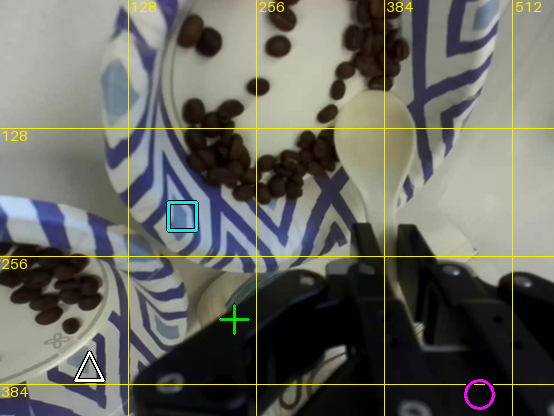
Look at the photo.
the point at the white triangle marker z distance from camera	20.7 centimeters
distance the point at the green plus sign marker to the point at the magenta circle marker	5.6 centimeters
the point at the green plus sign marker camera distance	10.3 centimeters
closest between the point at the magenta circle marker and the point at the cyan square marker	the point at the magenta circle marker
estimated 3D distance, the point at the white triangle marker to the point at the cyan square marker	10.3 centimeters
